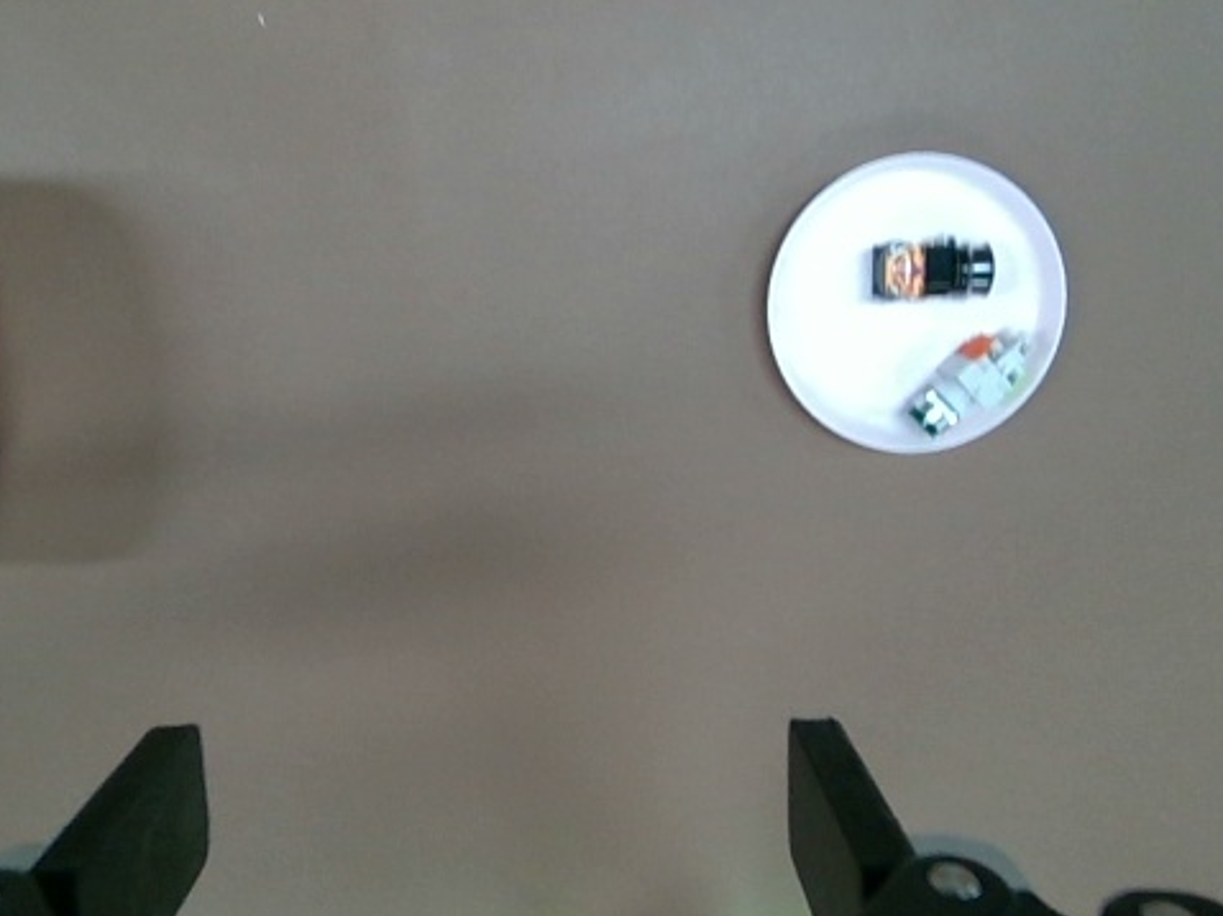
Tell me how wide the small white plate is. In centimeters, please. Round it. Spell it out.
nineteen centimetres
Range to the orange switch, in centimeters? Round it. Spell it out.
sixty centimetres
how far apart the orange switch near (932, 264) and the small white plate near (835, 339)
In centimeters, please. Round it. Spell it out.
seven centimetres
